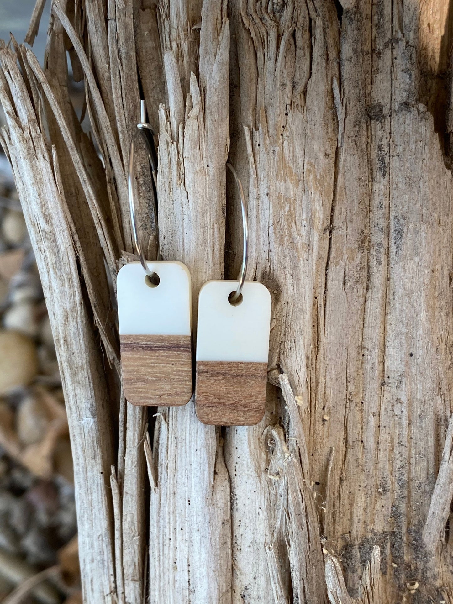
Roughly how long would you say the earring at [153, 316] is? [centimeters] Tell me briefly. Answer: 4.8cm.
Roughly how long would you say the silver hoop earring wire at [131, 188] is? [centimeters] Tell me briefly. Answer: 2.8cm.
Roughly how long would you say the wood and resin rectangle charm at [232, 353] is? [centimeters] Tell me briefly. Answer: 2.3cm.
